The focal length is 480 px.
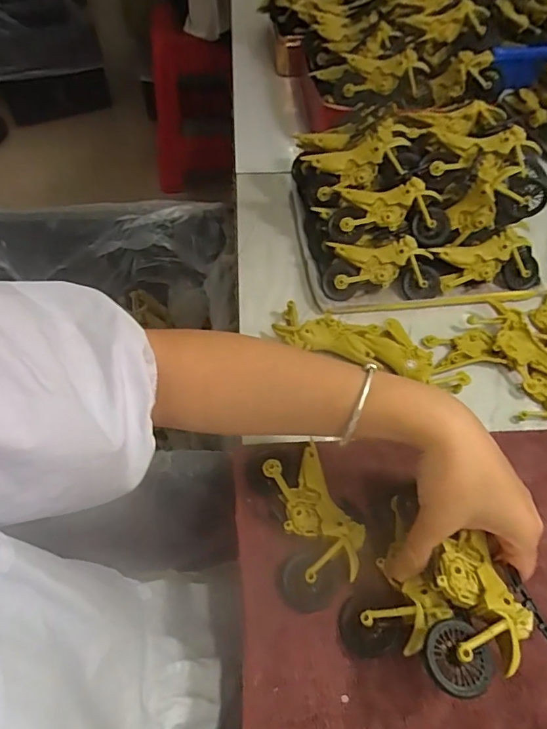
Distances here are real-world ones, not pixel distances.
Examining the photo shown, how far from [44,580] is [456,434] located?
0.22 m

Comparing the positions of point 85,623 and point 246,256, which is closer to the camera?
point 85,623

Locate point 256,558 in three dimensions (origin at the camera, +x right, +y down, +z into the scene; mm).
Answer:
(-12, 137, 341)

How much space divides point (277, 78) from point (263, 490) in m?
0.70

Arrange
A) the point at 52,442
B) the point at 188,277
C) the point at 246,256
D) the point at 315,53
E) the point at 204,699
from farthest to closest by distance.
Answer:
the point at 188,277, the point at 315,53, the point at 246,256, the point at 204,699, the point at 52,442

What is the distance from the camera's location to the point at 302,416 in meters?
0.30

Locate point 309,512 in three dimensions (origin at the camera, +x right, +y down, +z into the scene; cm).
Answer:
(2.6, 10.7, 34.9)

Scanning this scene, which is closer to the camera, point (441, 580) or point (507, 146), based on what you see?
point (441, 580)

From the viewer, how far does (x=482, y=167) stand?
1.497 feet

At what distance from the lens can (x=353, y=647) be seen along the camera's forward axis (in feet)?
1.01

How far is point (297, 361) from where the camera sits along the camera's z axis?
30.6 centimetres

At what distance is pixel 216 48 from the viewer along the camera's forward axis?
1.53 metres

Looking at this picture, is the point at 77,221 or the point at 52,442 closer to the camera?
the point at 52,442

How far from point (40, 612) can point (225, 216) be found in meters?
0.63

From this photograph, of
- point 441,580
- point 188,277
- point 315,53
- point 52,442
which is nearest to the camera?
point 52,442

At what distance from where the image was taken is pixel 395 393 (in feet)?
0.93

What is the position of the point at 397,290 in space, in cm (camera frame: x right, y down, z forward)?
(12.9, -7.6, 49.9)

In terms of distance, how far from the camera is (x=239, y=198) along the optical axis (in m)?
0.60

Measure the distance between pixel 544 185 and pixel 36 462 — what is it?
1.567 ft

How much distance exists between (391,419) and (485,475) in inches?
2.32

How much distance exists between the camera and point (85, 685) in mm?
234

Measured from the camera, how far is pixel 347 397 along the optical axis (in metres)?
0.29

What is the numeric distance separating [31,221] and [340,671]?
2.298ft
